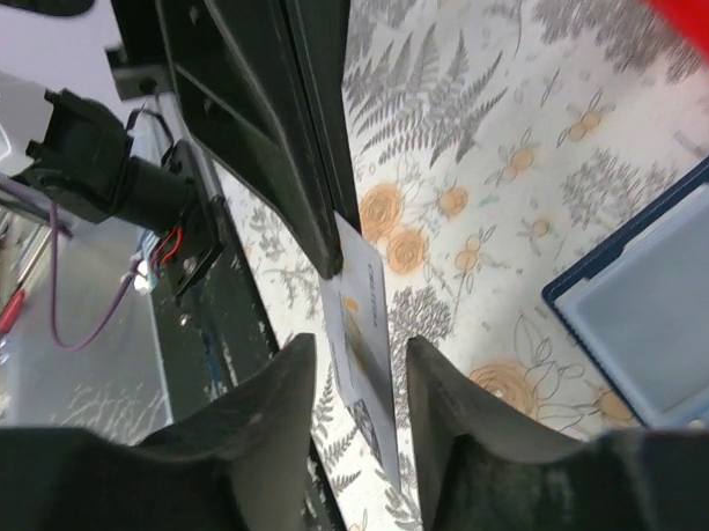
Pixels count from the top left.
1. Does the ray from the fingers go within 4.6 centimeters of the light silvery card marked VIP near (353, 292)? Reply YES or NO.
YES
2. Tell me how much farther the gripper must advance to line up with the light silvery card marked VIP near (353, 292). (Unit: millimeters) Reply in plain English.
Along the tool axis, the light silvery card marked VIP near (353, 292) sits beyond the tool tip by 5 millimeters.
